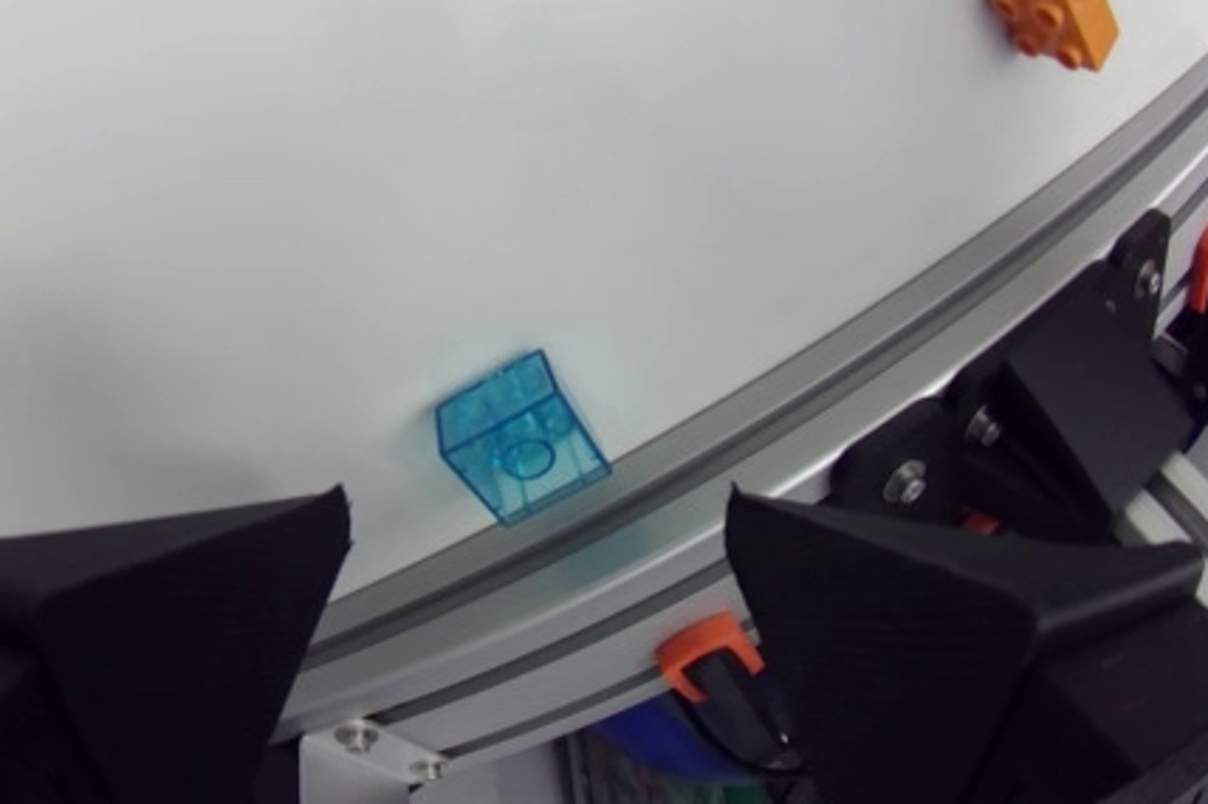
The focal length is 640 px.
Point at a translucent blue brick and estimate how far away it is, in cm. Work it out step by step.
Position in the image: (523, 435)
Opposite edges: (458, 474), (574, 406)
Apparent span = sqrt((574 - 458)^2 + (474 - 406)^2) = 134 px
Actual span: about 3.4 cm
Distance from the camera = focal length * actual span / apparent span = 640 * 3.4 / 134 = 16.2 cm
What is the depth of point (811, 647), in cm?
7.7
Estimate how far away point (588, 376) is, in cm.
16.9
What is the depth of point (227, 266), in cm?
13.5
